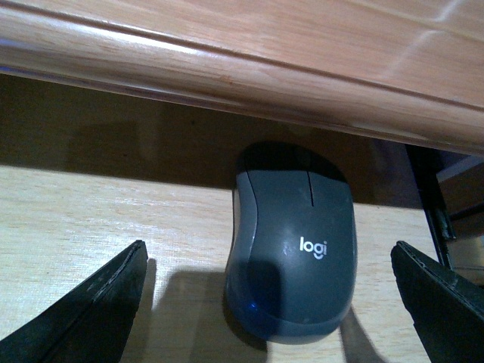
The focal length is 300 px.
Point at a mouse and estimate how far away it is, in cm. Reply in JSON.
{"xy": [291, 250], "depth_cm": 11.5}
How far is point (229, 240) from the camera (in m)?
0.143
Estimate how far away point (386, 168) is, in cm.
19.2
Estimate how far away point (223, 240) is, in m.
0.142
